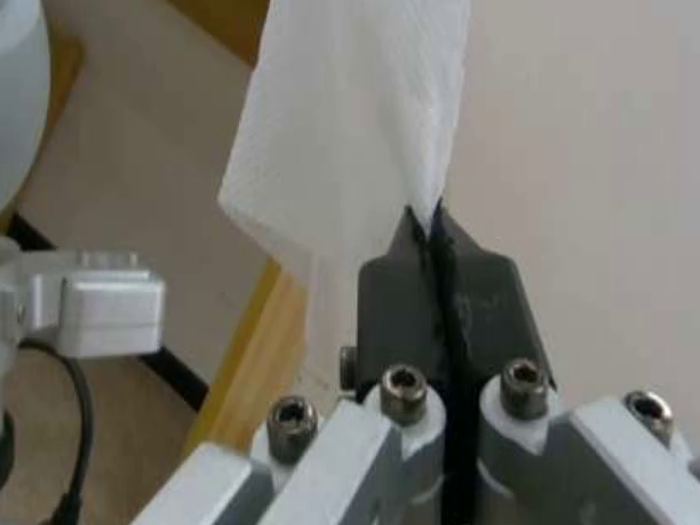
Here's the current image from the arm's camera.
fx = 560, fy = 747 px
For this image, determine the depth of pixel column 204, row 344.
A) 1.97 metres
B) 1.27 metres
B)
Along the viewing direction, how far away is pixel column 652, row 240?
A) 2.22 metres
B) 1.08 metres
B)
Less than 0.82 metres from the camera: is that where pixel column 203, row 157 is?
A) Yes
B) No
B)
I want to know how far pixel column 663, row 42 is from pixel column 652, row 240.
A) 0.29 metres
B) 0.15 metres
A)
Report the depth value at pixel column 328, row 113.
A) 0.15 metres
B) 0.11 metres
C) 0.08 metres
A)
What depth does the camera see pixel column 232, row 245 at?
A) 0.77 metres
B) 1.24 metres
B)
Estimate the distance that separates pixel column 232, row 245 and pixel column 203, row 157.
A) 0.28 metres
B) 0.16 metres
B)
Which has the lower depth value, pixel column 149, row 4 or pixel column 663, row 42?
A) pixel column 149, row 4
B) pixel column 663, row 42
B)
